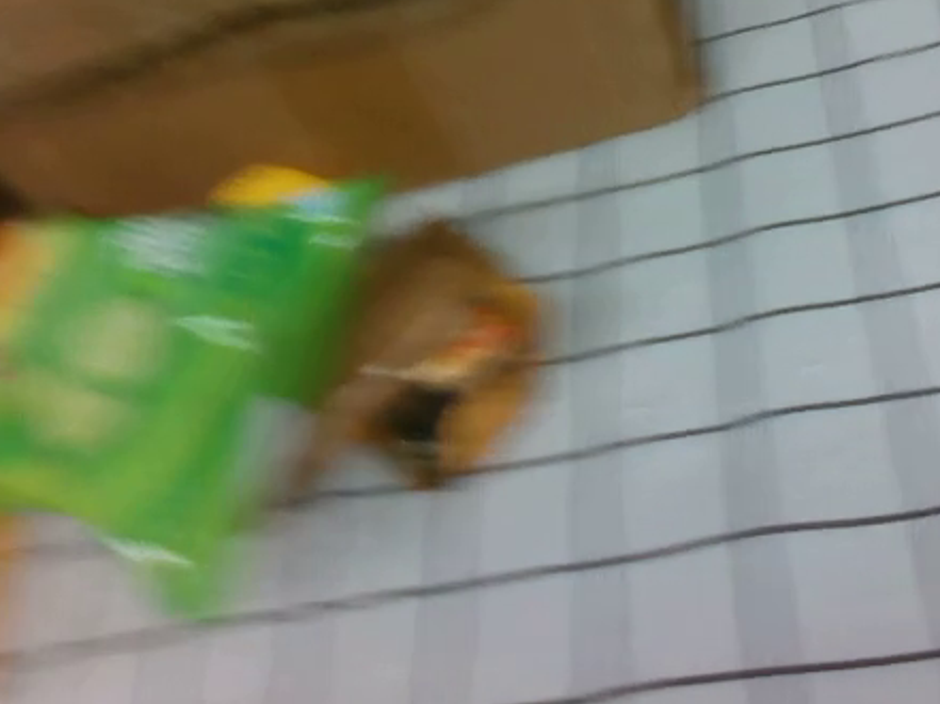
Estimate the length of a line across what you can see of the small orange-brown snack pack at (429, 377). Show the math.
Real span ≈ 6.2 cm
Opposite edges: (351, 349), (521, 411)
Span in the image = √((521 − 351)² + (411 − 349)²) = 181 px
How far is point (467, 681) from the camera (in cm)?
36.0
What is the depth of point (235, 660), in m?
0.394
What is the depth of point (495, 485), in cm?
40.4
